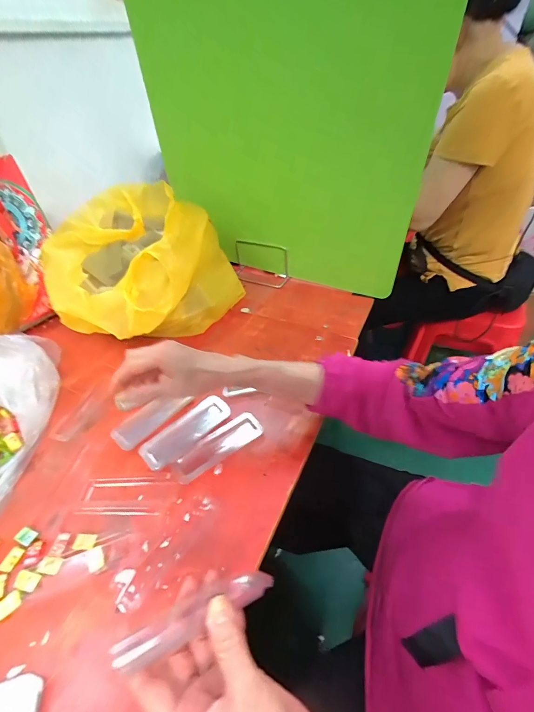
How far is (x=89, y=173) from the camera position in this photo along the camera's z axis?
1.165 m

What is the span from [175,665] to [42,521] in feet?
0.904

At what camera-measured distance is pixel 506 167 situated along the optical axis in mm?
741

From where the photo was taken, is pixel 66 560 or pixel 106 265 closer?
pixel 66 560

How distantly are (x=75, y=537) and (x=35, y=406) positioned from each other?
24.0cm

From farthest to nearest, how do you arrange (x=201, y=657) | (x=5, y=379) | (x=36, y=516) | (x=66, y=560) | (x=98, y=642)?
(x=5, y=379) → (x=36, y=516) → (x=66, y=560) → (x=98, y=642) → (x=201, y=657)

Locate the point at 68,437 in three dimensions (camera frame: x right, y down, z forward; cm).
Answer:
(-31.8, 13.0, 51.2)

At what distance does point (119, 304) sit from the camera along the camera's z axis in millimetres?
548

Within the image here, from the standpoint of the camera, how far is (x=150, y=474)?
44.6 centimetres

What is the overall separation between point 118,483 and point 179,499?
91 millimetres

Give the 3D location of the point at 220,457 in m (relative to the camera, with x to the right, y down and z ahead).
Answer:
(-0.068, 0.146, 0.464)

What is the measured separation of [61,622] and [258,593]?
0.231 meters

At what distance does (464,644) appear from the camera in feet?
0.831

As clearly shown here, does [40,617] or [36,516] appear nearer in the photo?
[40,617]

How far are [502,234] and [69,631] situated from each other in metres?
1.146

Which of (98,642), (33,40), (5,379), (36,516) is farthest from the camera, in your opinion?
(33,40)

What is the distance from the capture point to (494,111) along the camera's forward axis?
2.096 feet

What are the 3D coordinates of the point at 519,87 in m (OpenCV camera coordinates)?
(0.474, -0.503, 0.601)

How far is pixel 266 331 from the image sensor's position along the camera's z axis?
681 mm

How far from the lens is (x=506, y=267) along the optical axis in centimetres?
88.7

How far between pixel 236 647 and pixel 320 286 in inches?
26.91

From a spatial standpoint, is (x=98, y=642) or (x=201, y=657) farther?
(x=98, y=642)

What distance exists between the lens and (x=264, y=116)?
33.5 centimetres
